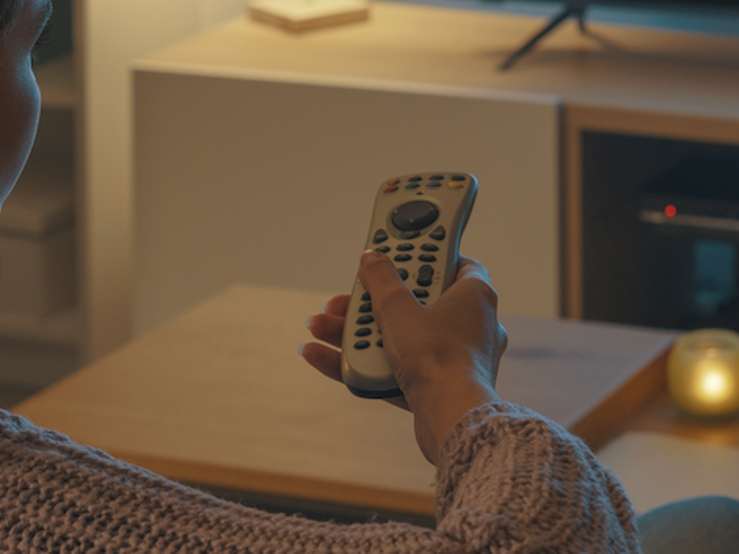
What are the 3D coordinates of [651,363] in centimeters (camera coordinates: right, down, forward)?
(32, 10, 247)

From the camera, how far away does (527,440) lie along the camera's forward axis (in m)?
0.93

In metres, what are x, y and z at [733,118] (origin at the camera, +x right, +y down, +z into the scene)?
(0.53, -0.23, 3.17)

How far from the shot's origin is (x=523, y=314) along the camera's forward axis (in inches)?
118

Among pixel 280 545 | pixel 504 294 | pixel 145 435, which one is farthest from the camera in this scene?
pixel 504 294

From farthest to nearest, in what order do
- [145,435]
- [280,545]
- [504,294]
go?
[504,294] > [145,435] > [280,545]

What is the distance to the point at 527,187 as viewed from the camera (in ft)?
10.8

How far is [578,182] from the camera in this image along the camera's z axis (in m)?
3.28

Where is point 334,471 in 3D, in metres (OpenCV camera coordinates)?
(-0.03, 0.19, 2.16)

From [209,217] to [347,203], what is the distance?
250 millimetres

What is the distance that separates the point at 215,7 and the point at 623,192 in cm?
89

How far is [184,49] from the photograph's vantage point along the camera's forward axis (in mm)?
3567

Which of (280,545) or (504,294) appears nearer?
(280,545)

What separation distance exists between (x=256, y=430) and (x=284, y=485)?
13 centimetres

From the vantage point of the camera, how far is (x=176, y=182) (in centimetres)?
351

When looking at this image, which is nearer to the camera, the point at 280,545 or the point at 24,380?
the point at 280,545

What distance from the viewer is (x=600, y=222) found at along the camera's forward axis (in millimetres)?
3356

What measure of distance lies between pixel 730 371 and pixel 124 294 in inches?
61.9

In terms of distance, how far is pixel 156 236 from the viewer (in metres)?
3.55

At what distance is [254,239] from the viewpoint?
3.48 metres

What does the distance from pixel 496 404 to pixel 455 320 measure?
0.11 meters

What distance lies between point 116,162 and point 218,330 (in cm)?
111

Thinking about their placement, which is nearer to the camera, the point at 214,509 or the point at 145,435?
the point at 214,509
